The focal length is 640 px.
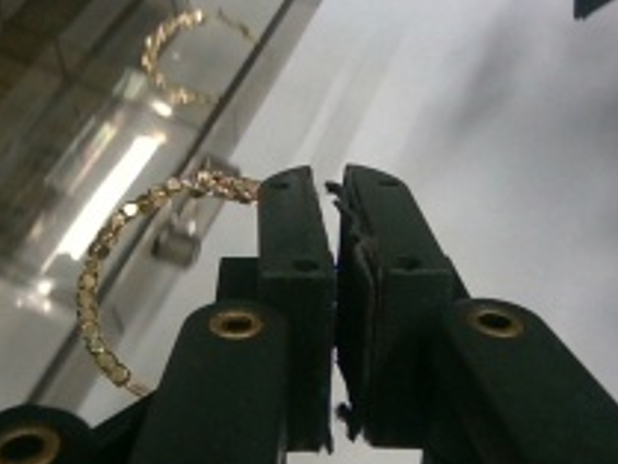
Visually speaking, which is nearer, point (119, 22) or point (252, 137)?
point (119, 22)

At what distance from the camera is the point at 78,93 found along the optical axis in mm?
224

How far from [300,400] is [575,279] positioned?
176 mm

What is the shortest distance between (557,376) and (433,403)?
1.8 centimetres

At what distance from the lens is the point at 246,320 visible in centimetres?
7.1

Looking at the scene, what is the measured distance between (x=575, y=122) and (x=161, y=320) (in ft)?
0.590

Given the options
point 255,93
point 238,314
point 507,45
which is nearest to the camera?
point 238,314

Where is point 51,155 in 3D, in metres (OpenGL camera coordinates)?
(-0.091, 0.027, -0.221)

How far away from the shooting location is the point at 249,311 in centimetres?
7.1

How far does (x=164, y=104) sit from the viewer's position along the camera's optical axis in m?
0.254

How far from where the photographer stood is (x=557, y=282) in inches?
8.96

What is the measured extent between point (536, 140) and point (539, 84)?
0.031 m

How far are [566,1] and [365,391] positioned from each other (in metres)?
0.276

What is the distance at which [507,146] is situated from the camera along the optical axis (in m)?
0.256

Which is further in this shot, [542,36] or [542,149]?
[542,36]

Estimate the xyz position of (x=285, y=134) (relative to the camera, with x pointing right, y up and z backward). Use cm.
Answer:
(-1.0, 3.9, -25.5)

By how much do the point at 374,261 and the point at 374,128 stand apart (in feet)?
0.608

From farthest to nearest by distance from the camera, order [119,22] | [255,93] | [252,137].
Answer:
[252,137]
[119,22]
[255,93]

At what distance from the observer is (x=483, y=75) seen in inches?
10.82

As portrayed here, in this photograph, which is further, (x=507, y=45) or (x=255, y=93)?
(x=507, y=45)

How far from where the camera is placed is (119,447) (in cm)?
6.2

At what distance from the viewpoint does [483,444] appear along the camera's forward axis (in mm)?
62

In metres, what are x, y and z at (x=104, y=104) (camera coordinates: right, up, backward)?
(-0.079, 0.049, -0.241)
